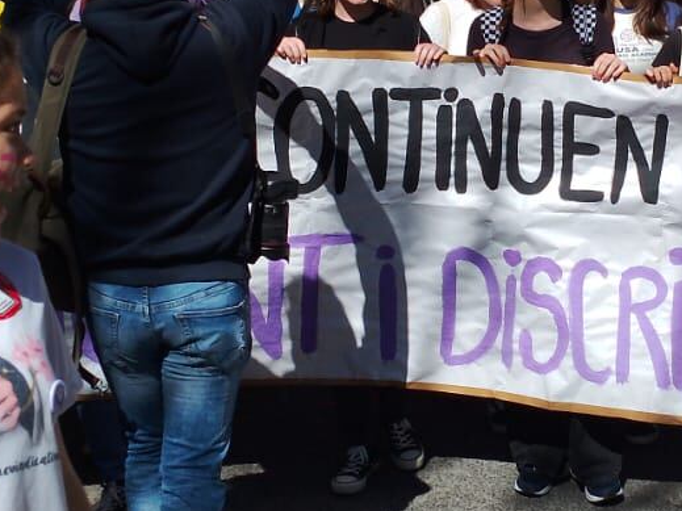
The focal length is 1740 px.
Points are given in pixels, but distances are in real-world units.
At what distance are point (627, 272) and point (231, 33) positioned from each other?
77.8 inches

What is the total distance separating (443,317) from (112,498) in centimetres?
119

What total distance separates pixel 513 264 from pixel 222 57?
1.90m

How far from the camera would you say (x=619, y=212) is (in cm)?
556

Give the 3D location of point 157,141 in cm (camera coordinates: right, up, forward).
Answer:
(-41, 26, 401)

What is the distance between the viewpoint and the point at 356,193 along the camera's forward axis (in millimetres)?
5769

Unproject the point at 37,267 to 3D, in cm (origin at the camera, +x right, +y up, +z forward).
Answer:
(-40, -1, 234)

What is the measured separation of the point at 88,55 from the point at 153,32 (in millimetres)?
168

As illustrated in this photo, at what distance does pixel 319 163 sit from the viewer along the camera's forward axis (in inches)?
228

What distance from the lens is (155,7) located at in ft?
12.9

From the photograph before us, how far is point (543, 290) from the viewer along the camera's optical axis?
562 centimetres

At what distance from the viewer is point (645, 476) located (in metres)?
5.74

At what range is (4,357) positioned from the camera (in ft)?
7.15

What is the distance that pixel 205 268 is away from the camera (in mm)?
4036

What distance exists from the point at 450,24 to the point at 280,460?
235 centimetres

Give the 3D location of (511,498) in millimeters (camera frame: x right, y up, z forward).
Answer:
(548, -778, 5567)

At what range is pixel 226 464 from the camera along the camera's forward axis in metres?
5.98

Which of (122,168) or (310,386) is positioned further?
(310,386)

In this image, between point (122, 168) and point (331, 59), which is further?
point (331, 59)

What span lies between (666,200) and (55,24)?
7.32 feet
